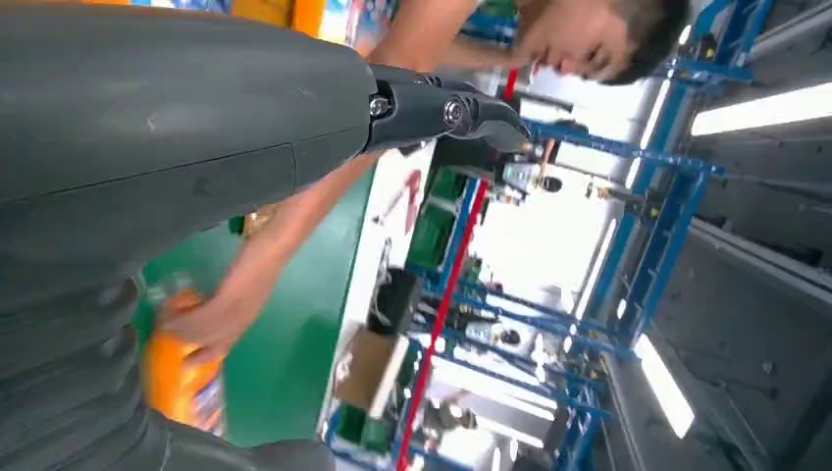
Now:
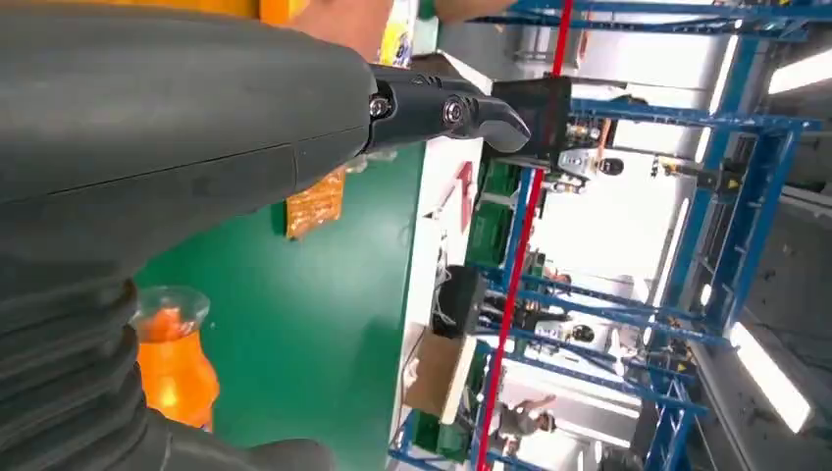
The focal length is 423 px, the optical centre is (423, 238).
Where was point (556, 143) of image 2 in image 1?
[502, 159]
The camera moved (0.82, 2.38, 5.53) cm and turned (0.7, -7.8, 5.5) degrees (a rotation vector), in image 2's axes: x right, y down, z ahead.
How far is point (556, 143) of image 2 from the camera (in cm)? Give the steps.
In image 1: (502, 159)
Lens distortion: small
Without the rotation = (502, 159) rotated by (-0.7, 7.8, -5.5) degrees = (555, 151)
Disparity in y = 151 - 143 = 8 px, too small to triangulate
Estimated depth ≈ 178.5 cm
